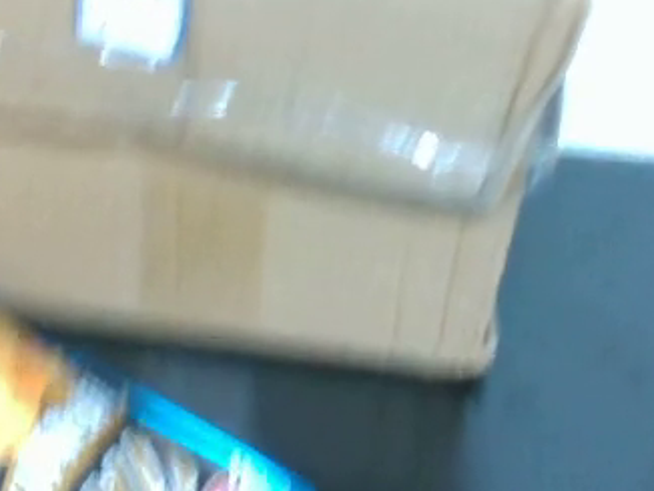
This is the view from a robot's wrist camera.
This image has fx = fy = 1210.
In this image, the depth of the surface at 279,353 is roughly 0.533 m.
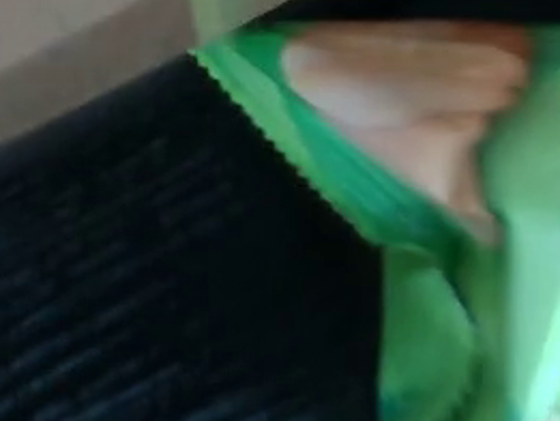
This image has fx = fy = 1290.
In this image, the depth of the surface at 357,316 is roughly 0.256 m.
